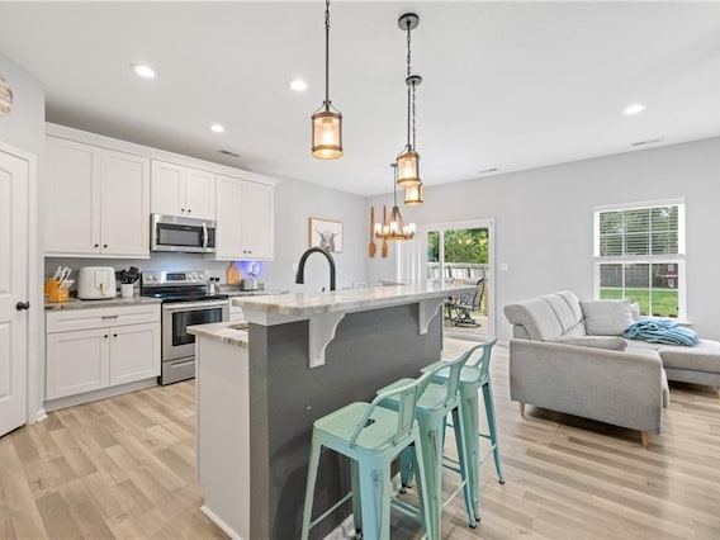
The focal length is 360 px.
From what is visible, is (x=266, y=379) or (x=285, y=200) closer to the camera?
(x=266, y=379)

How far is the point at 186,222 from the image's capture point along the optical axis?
13.2 ft

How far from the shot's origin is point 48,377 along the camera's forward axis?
284 cm

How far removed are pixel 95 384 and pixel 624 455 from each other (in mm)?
4211

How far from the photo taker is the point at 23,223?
259 cm

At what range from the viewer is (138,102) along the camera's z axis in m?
3.04

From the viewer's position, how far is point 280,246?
5667 millimetres

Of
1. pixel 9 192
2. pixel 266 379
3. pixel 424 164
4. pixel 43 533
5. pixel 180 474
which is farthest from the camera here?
pixel 424 164

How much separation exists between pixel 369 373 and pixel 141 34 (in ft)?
8.12

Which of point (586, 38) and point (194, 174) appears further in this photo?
point (194, 174)

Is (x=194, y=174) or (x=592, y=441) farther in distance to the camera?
(x=194, y=174)

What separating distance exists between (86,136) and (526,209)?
558cm

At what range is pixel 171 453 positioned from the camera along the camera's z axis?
2.32 m

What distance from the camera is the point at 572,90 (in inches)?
120

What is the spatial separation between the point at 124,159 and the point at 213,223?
1.14 meters

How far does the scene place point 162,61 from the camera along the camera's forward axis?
96.6 inches

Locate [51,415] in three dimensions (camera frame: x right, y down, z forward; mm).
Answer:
(-2569, 1207, 2842)

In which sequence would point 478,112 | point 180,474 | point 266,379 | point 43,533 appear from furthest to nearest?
1. point 478,112
2. point 180,474
3. point 43,533
4. point 266,379

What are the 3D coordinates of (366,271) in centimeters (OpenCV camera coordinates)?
(13, 4, 738)

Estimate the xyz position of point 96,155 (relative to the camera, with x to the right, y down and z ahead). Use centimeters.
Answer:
(-255, -111, 333)

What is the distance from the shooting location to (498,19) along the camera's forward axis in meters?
2.14

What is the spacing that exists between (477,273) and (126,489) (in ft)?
18.3

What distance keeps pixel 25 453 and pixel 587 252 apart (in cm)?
617
